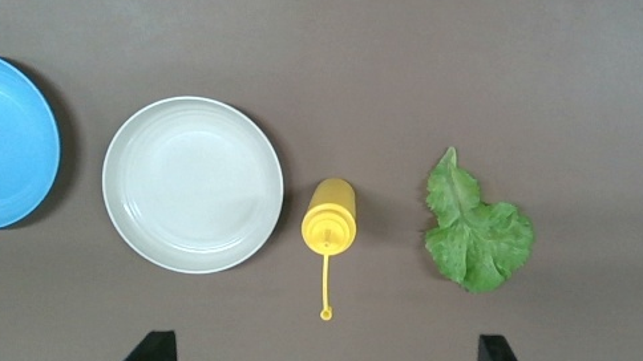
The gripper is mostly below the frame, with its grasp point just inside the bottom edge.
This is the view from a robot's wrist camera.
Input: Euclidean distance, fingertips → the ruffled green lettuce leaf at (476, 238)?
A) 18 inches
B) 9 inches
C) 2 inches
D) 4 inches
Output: A) 18 inches
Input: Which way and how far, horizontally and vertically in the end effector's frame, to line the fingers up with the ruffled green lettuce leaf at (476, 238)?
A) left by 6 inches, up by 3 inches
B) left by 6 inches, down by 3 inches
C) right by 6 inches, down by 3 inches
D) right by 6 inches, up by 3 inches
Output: C) right by 6 inches, down by 3 inches
